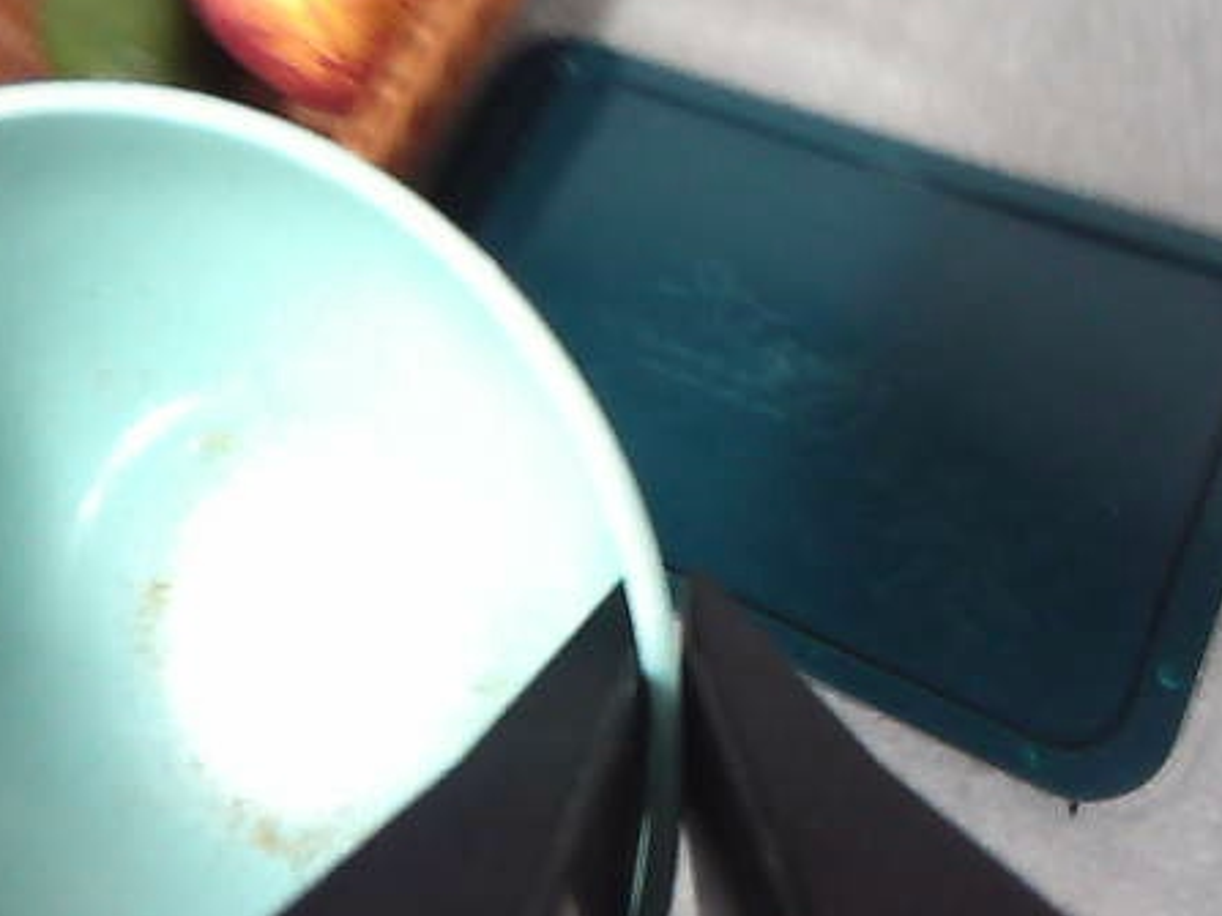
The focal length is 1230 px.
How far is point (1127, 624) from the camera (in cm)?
32.6
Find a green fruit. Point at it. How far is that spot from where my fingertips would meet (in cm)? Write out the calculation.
Where the fingertips would meet: at (668, 617), depth ~ 12.3 cm
Green fruit: at (118, 23), depth ~ 39.8 cm
Forward = object depth - fingertip depth = 39.8 - 12.3 = 27.5 cm
Right of the fingertips ~ -17.4 cm
Down from the fingertips ~ -12.6 cm
Distance = sqrt(forward**2 + right**2 + down**2) = sqrt(27.5**2 + (-17.4)**2 + (-12.6)**2) = 34.9 cm
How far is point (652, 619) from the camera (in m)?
0.104
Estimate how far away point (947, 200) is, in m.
0.380
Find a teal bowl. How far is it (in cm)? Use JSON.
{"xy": [173, 447], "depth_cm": 16.6}
